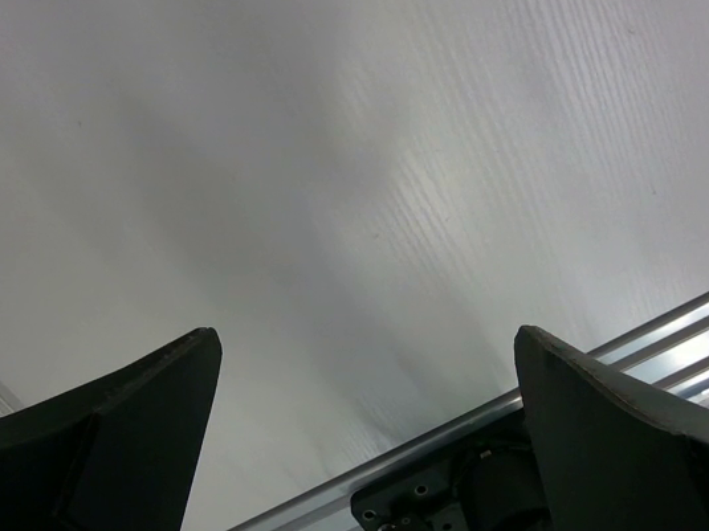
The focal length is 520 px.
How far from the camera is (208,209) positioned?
27.5 cm

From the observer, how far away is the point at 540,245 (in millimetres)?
297

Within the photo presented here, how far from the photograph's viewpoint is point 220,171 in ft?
0.882

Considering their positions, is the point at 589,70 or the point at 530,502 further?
the point at 530,502

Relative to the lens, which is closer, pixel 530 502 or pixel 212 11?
pixel 212 11

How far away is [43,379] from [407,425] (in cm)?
22.4

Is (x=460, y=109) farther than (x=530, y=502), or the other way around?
(x=530, y=502)

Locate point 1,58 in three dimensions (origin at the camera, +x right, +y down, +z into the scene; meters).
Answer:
(-0.165, -0.097, 0.243)

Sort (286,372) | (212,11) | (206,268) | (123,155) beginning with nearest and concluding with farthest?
1. (212,11)
2. (123,155)
3. (206,268)
4. (286,372)

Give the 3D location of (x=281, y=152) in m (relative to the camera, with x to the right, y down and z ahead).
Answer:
(-0.037, -0.058, 0.268)

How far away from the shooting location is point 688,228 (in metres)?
0.300

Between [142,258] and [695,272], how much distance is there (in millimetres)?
325

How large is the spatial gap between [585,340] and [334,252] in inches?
6.67

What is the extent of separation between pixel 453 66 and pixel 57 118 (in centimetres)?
19.7

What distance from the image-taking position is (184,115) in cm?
25.8

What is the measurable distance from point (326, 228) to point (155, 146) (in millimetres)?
96

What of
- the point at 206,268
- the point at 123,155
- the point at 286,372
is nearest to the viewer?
the point at 123,155

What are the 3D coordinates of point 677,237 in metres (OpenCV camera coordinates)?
(0.191, -0.016, 0.301)

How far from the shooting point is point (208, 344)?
0.141 metres

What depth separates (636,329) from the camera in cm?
32.2

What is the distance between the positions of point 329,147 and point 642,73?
16.7 cm

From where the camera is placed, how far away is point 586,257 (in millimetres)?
301

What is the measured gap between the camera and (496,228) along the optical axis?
291mm
